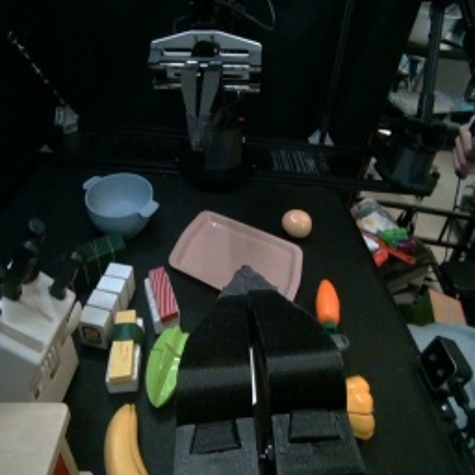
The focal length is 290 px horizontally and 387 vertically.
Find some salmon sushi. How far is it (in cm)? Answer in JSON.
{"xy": [160, 294], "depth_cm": 40.5}
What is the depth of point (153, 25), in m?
0.687
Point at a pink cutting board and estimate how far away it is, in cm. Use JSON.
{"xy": [238, 251], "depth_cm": 51.3}
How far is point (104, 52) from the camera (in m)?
0.703
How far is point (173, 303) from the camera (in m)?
0.398
